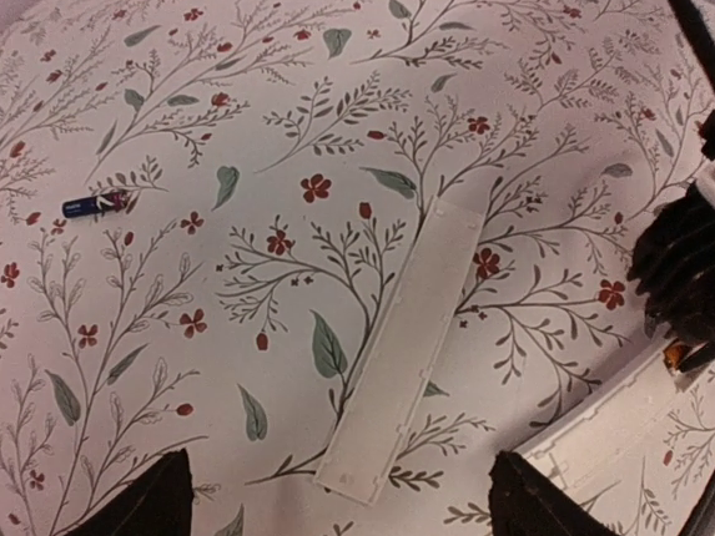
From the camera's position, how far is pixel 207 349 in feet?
0.62

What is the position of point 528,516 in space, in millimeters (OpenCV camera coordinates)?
(36, 51, 73)

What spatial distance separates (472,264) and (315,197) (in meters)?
0.09

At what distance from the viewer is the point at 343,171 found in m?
0.22

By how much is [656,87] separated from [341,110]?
251 millimetres

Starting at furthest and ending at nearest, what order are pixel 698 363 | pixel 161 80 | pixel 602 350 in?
1. pixel 161 80
2. pixel 602 350
3. pixel 698 363

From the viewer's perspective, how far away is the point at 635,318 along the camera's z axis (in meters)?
0.20

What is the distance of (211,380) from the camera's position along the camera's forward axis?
18.5 cm

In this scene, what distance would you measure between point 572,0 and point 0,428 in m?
0.53

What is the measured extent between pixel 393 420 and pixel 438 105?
180 mm

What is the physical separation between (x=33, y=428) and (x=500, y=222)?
0.902 ft

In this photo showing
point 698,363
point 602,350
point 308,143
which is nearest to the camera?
point 698,363

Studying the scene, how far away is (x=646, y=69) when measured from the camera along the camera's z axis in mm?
265

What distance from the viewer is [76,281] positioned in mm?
201

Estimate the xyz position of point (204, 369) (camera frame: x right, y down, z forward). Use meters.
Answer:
(-0.071, 0.048, 0.186)

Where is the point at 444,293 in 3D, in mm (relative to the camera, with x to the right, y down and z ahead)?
(41, 12, 195)

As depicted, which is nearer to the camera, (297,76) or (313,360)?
(313,360)

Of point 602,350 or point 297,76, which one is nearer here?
point 602,350

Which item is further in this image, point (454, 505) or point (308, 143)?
point (308, 143)

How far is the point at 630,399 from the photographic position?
158mm

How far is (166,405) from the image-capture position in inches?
7.07

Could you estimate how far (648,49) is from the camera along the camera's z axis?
27.6 cm

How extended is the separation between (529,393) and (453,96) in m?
0.18
